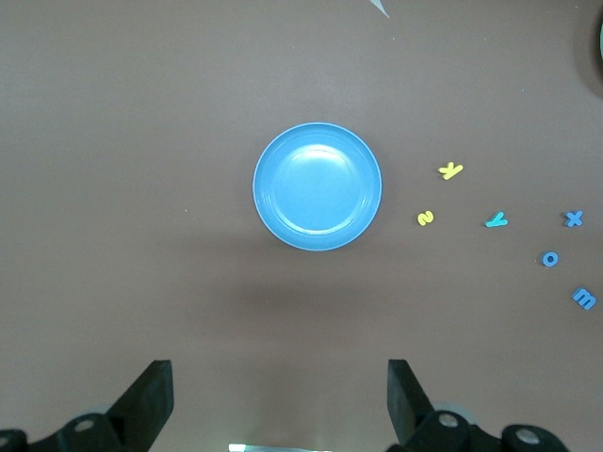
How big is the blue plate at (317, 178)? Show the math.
Actual size ≈ 19.7 cm
Opposite edges: (317, 122), (317, 250)
Size in pixels = 250 - 122 = 128 px
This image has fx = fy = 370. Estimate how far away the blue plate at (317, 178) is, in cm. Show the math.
Depth = focal length * actual size / size in pixels = 370 * 19.7 / 128 = 56.9 cm
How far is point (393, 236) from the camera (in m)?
0.600
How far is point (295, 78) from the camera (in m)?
0.554
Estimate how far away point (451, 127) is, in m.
0.567
